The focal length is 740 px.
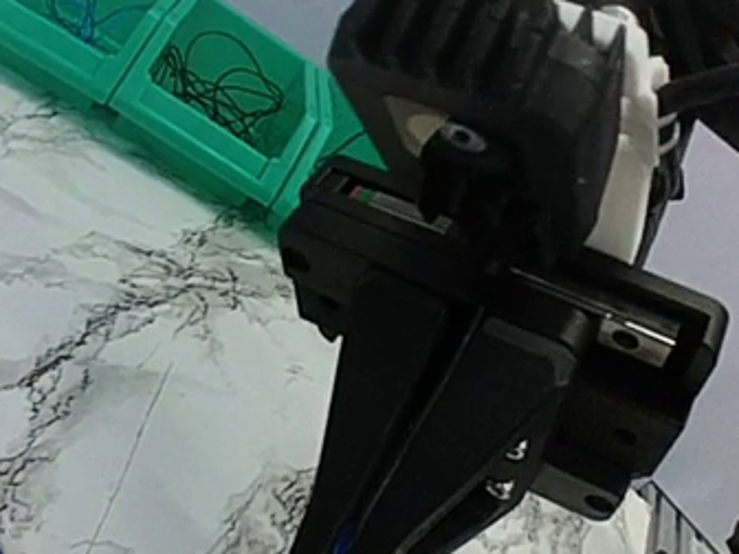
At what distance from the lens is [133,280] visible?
358mm

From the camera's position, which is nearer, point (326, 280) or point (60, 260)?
point (326, 280)

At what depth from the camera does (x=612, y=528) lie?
1.644 ft

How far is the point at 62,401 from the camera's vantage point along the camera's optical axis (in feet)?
0.885

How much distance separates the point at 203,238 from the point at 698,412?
455mm

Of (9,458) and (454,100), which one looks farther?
(9,458)

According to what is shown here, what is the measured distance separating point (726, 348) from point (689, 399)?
507mm

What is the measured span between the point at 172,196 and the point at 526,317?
1.121 feet

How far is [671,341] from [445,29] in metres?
0.092

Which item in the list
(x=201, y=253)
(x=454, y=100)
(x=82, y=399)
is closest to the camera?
(x=454, y=100)

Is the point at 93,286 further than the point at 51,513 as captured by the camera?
Yes

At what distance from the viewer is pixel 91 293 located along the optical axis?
327 millimetres

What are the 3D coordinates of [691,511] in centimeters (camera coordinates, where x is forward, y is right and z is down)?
(62.7, 30.1, 21.8)

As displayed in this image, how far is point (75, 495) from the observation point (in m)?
0.242

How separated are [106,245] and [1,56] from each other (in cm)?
16.5

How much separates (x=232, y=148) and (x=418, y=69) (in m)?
0.376

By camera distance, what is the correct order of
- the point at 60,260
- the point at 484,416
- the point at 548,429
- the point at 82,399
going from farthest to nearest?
the point at 60,260 > the point at 82,399 > the point at 548,429 > the point at 484,416

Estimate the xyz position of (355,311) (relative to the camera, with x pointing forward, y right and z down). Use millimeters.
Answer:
(151, -3, 7)

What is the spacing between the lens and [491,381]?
0.140 metres

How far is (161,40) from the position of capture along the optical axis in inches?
16.92

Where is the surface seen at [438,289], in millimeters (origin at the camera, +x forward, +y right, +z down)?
(151, 14, 2)

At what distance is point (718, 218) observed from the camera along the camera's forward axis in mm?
583

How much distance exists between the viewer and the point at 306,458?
34.7cm
